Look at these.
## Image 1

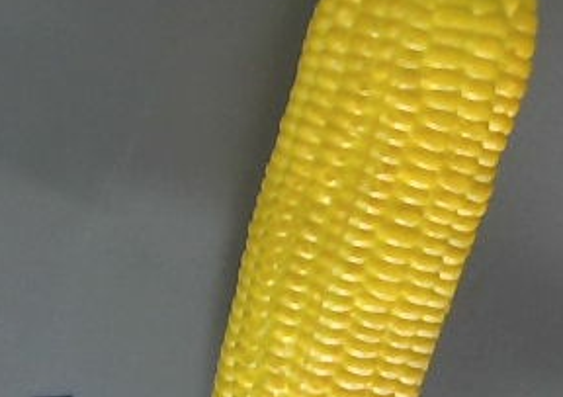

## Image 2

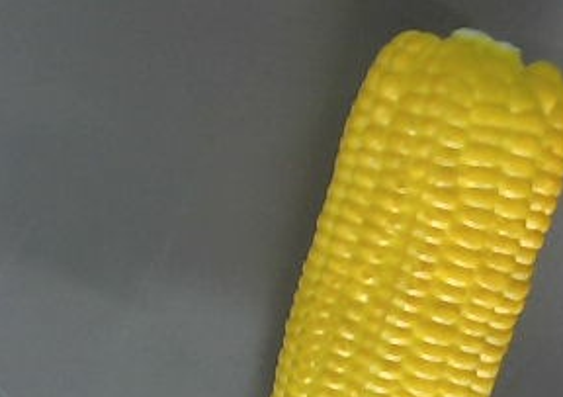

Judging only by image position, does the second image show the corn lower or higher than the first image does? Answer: lower
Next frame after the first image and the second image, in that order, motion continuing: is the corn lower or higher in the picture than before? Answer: lower
